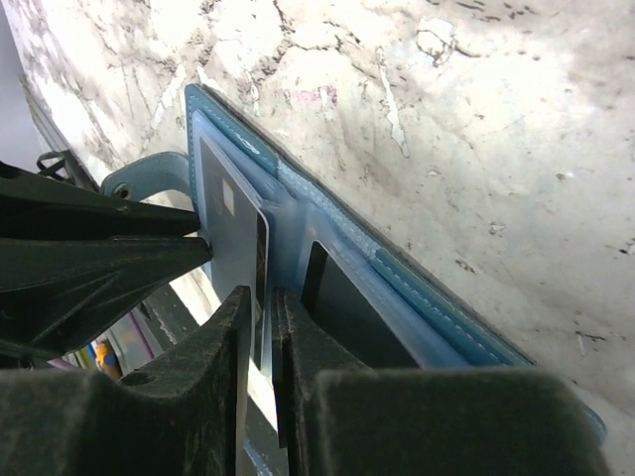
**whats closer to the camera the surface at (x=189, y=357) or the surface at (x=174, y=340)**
surface at (x=189, y=357)

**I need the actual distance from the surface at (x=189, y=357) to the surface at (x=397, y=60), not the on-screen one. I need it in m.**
0.073

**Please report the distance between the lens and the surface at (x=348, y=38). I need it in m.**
0.097

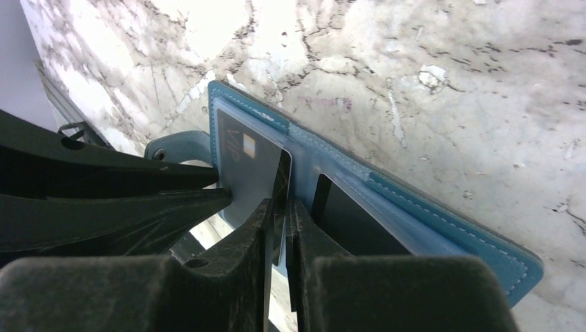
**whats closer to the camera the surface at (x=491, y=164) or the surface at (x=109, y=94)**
surface at (x=491, y=164)

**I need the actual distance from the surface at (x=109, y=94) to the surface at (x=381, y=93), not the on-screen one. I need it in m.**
0.300

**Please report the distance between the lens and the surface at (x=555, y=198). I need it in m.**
0.078

